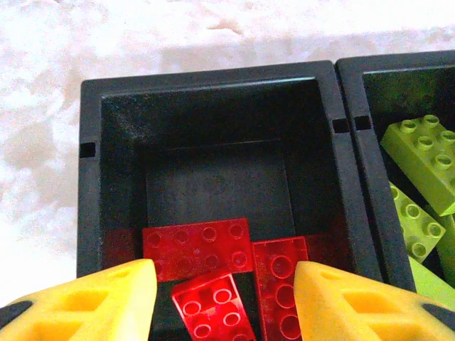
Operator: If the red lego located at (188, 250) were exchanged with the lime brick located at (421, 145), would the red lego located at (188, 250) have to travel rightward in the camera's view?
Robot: Yes
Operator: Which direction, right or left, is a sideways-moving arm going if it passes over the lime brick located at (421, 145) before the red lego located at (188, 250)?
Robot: Left
